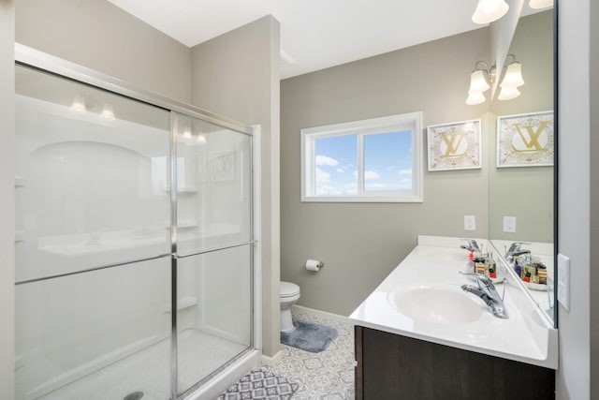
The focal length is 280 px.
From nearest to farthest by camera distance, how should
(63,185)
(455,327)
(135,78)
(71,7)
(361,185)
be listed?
(455,327)
(63,185)
(71,7)
(135,78)
(361,185)

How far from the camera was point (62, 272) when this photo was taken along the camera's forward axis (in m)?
1.17

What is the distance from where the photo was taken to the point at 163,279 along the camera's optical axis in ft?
5.07

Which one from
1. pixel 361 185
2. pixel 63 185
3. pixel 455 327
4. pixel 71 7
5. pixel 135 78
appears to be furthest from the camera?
pixel 361 185

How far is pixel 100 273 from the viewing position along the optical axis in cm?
130

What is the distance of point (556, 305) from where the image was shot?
78cm

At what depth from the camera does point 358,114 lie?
260 centimetres

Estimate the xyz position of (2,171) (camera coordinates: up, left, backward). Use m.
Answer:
(0.09, 0.98, -0.93)

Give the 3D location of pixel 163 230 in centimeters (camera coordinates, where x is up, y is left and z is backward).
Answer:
(-17, 74, -154)

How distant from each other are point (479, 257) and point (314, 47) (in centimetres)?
202

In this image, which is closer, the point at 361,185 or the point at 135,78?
the point at 135,78

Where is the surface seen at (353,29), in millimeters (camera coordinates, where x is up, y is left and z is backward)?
(1309, -414, -2176)

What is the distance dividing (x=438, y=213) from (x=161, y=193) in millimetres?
1997

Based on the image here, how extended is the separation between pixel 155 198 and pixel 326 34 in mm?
1771

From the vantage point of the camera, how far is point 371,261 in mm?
2520

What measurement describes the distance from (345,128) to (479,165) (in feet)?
3.74

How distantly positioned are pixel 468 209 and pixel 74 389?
2564 millimetres

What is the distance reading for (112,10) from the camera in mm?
1936

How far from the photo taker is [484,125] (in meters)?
2.08

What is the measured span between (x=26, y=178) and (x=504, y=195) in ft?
7.21

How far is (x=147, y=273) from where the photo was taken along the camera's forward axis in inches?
58.2

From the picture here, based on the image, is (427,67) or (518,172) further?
(427,67)

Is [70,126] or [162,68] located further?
[162,68]
